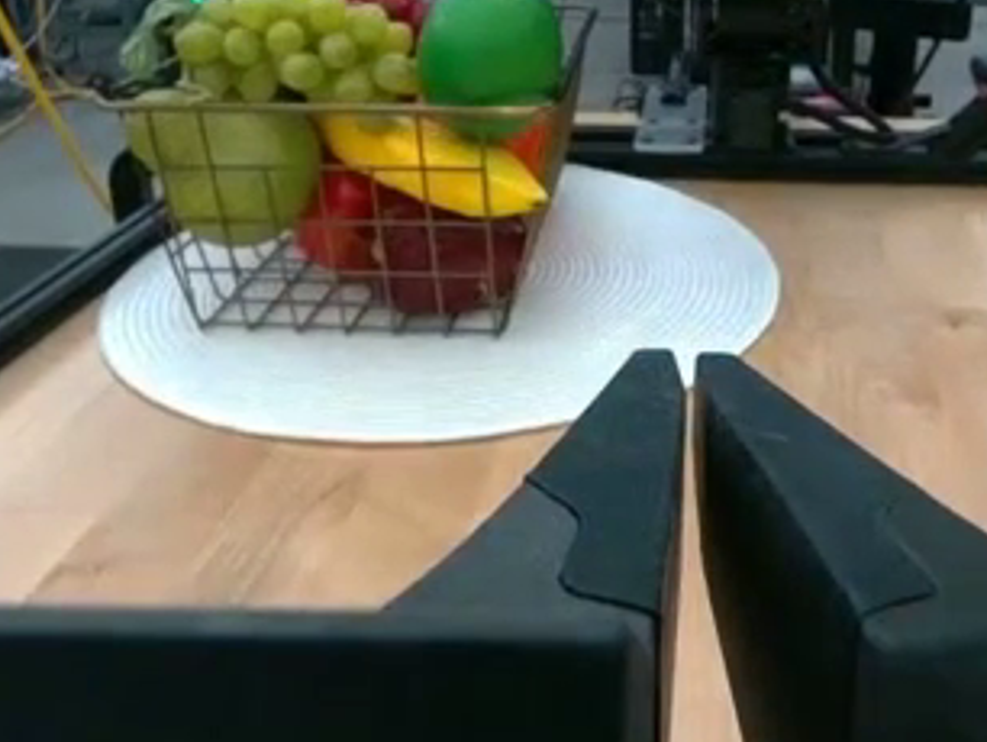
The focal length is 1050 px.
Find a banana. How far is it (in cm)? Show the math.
Pixel: (466, 175)
Endpoints: (321, 116), (535, 205)
Apparent size = √((535 - 321)² + (205 - 116)²) = 232 px
True size ≈ 11.5 cm
Distance = focal length · true size / apparent size = 1050 · 11.5 / 232 = 52.0 cm
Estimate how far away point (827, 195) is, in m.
0.72
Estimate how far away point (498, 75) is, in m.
0.46
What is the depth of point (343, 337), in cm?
52.4
